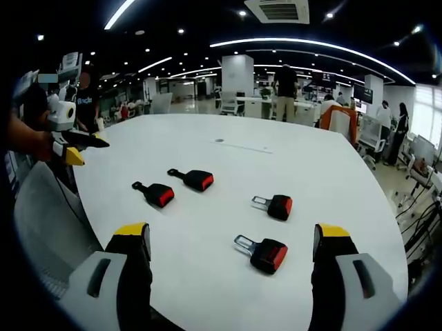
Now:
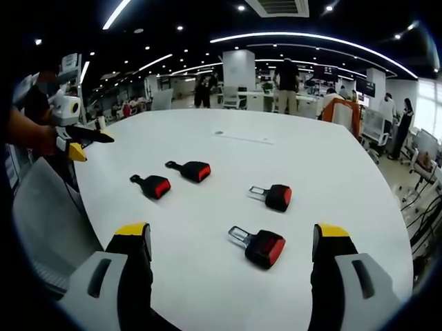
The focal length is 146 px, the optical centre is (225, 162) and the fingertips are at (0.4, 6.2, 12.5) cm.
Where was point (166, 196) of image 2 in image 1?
[170, 205]
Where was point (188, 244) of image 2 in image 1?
[194, 252]
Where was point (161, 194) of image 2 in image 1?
[166, 203]
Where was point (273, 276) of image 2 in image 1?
[276, 281]
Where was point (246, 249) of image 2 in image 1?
[251, 257]
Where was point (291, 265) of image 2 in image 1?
[293, 270]
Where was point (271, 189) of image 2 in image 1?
[273, 199]
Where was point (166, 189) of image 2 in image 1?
[170, 197]
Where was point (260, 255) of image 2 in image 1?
[265, 261]
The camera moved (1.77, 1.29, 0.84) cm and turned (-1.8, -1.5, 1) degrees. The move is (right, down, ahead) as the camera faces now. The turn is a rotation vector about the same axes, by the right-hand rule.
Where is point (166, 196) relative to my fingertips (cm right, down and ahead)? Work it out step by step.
Same point in image 1: (170, 205)
Lens distortion: small
With the camera's turn undone = (170, 205) rotated by (1.8, 1.5, -1) degrees = (175, 201)
Disparity in x = 175 − 166 = 9 px, too small to triangulate
Depth ≈ 31.7 cm
Right of the camera ≈ -13.8 cm
Down from the camera ≈ 8.2 cm
Offset = (right, down, depth) − fingertips = (-13.8, 8.2, 31.7) − (0.4, 6.2, 12.5) = (-14.2, 2.0, 19.2) cm
Between the fingers? no
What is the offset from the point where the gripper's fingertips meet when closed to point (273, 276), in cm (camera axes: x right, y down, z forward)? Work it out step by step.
Same point in image 1: (276, 281)
Lens distortion: too large to triangulate
Depth ≈ 15.2 cm
Right of the camera ≈ 6.9 cm
Down from the camera ≈ 16.5 cm
Offset = (right, down, depth) − fingertips = (6.9, 16.5, 15.2) − (0.4, 6.2, 12.5) = (6.5, 10.3, 2.7) cm
Between the fingers? no
